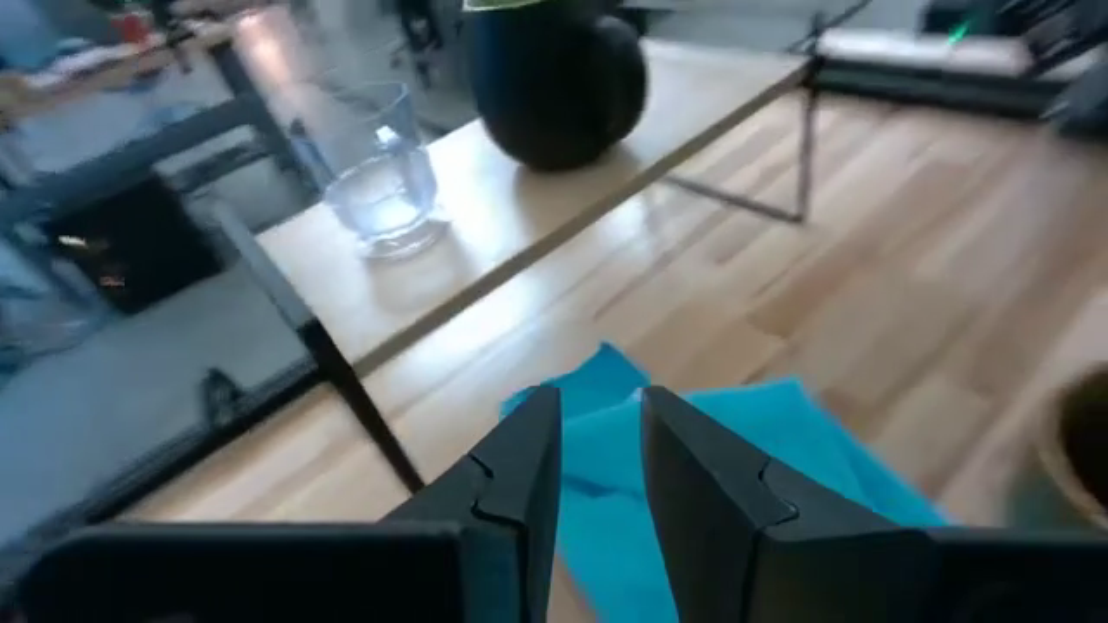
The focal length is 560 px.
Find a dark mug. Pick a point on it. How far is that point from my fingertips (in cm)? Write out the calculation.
Where the fingertips would meet: pixel (609, 414), depth ≈ 11.0 cm
Dark mug: pixel (558, 87), depth ≈ 33.1 cm
Forward = object depth - fingertip depth = 33.1 - 11.0 = 22.1 cm
Right of the fingertips ≈ -1.0 cm
Down from the fingertips ≈ -15.4 cm
Straight-line distance = √(forward² + right² + down²) = √(22.1² + (-1.0)² + (-15.4)²) = 27.0 cm
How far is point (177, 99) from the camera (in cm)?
255.0
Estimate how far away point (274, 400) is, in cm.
49.5
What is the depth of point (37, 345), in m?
2.228
